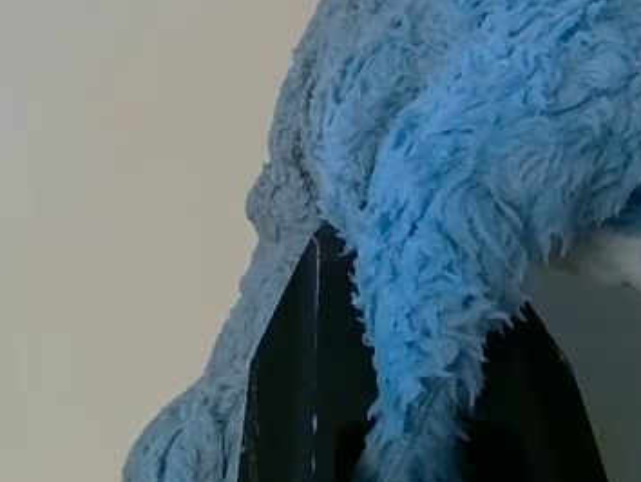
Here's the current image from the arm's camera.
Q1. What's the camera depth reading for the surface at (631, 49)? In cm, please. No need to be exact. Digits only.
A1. 8

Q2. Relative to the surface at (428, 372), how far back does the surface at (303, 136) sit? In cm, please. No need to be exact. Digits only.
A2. 3

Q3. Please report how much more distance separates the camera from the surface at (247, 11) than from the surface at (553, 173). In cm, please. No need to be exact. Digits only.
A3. 17

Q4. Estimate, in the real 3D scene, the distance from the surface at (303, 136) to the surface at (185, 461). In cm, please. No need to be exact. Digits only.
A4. 5

